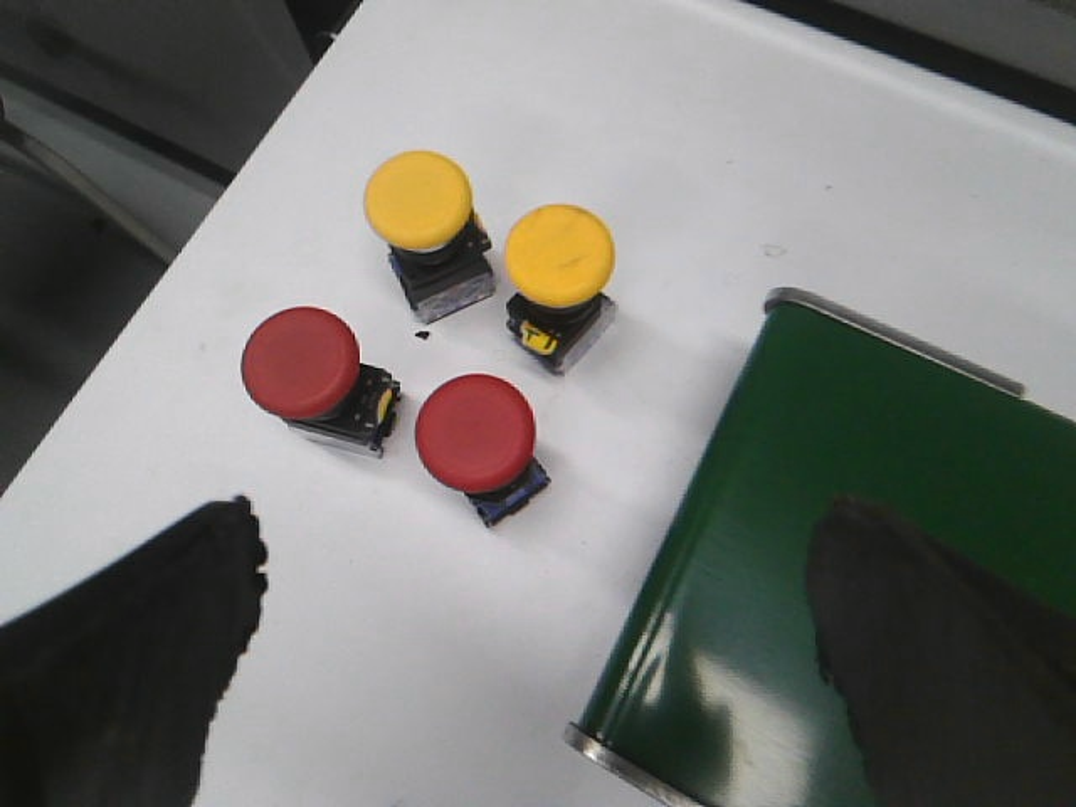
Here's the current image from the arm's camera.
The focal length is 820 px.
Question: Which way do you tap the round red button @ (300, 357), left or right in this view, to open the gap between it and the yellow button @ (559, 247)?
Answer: Left

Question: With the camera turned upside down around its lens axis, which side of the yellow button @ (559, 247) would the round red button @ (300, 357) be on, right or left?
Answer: Right

